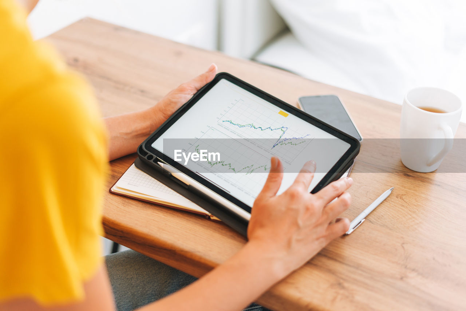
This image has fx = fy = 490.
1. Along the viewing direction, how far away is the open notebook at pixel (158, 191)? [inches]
~24.4 inches
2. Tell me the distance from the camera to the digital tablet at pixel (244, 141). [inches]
~24.8 inches
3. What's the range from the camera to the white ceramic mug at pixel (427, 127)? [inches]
~24.1 inches
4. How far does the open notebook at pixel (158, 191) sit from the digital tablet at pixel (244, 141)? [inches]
~5.0 inches
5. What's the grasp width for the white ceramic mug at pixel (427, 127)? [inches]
~2.7 inches
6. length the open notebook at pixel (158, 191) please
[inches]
~11.8 inches
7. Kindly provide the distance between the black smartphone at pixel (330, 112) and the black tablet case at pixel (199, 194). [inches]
~9.9 inches
